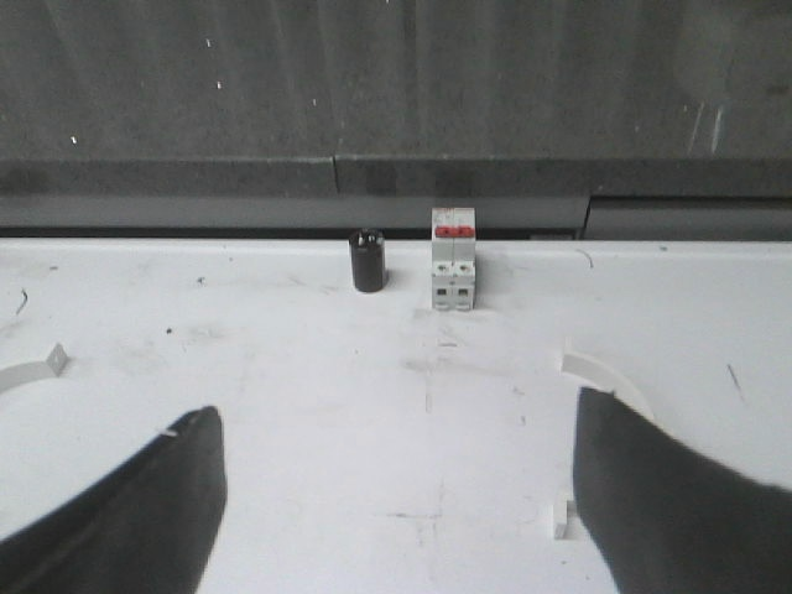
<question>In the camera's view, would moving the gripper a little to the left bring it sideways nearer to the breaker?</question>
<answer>No</answer>
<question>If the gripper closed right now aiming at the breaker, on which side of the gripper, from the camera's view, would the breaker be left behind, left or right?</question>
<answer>Right</answer>
